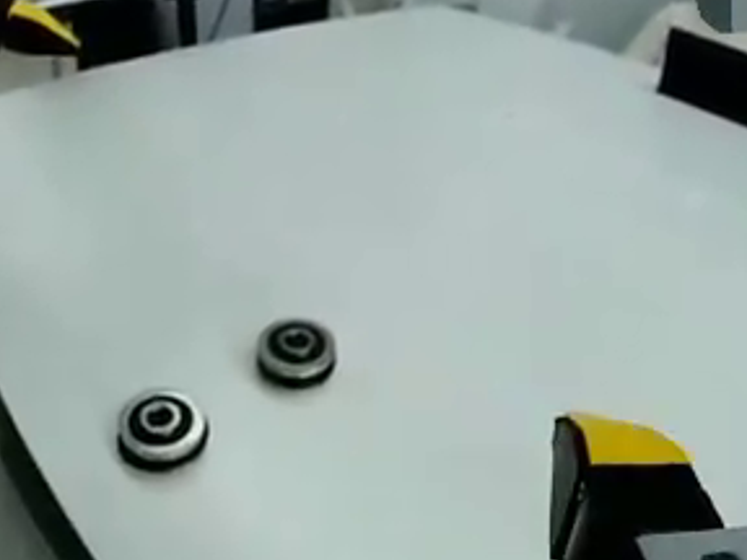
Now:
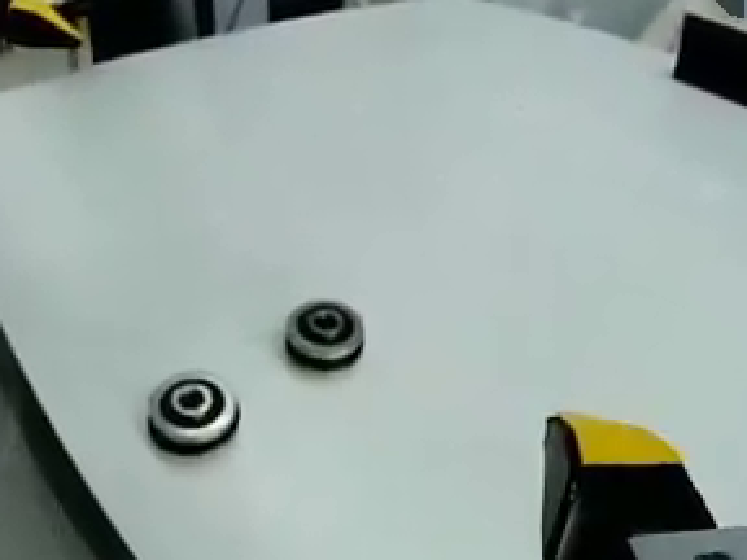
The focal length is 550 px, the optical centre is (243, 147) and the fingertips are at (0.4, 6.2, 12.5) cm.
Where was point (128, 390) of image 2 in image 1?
[100, 404]
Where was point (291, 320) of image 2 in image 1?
[263, 338]
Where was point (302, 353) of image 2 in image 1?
[272, 372]
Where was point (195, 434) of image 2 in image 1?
[164, 451]
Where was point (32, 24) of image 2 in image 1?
[32, 31]
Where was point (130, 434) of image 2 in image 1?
[100, 449]
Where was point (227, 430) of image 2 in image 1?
[196, 447]
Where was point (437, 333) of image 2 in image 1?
[412, 348]
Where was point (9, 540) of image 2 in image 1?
out of view
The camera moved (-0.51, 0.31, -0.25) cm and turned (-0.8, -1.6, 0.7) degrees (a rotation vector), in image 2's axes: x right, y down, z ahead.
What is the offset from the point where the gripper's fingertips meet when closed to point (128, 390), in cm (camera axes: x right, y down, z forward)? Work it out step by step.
In image 1: (100, 404)
Lens distortion: too large to triangulate
Depth by eye ≈ 26.7 cm
Right of the camera ≈ -6.1 cm
Down from the camera ≈ 12.8 cm
From the fingertips = (right, down, depth) - fingertips = (-6.1, 12.8, 26.7) - (0.4, 6.2, 12.5) = (-6.5, 6.6, 14.2) cm
Between the fingers? no
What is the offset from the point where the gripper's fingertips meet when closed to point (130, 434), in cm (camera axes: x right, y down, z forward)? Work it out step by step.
In image 1: (100, 449)
Lens distortion: too large to triangulate
Depth by eye ≈ 24.1 cm
Right of the camera ≈ -5.5 cm
Down from the camera ≈ 14.1 cm
From the fingertips = (right, down, depth) - fingertips = (-5.5, 14.1, 24.1) - (0.4, 6.2, 12.5) = (-5.9, 7.9, 11.6) cm
Between the fingers? no
